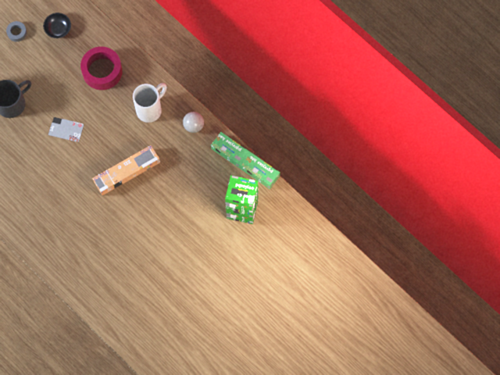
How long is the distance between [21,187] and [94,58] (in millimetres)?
414

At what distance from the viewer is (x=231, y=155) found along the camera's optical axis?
3791mm

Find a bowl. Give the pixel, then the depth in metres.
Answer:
(57, 25), 3.941 metres

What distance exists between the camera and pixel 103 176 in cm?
377.8

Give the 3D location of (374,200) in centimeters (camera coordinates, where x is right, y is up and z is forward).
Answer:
(39.4, -4.1, 445.2)

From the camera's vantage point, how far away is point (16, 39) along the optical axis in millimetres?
3916

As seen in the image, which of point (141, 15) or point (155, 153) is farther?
point (141, 15)

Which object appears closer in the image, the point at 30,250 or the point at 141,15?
the point at 30,250

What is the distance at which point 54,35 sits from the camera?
3930 millimetres

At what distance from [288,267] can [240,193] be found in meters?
0.28

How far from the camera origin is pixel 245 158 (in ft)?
12.43

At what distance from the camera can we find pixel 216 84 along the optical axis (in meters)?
4.57

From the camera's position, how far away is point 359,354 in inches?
144.55

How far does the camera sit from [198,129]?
3.81 meters

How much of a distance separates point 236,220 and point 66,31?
723 millimetres

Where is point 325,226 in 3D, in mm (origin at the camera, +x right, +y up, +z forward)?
(202, -104, 3772)

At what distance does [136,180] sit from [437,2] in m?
1.38

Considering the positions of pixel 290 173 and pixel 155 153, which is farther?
pixel 290 173
